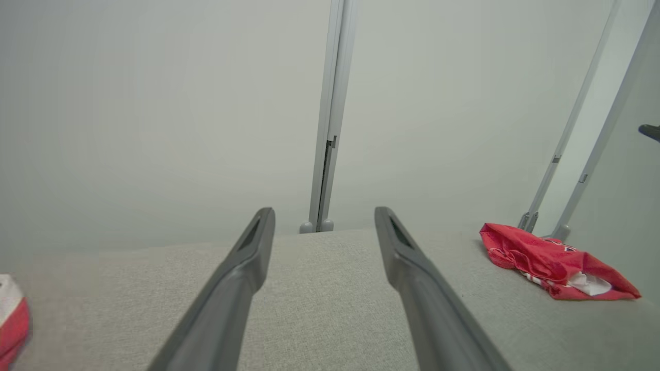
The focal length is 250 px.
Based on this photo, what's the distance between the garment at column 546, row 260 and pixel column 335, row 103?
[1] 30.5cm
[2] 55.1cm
2

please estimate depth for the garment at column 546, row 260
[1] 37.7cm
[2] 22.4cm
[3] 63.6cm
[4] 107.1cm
1

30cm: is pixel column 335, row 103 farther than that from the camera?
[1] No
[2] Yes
2

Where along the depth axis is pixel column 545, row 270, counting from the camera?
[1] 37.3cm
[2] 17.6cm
1

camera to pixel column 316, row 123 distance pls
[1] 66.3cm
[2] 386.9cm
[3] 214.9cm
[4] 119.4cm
1

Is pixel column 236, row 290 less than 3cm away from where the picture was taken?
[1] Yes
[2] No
2

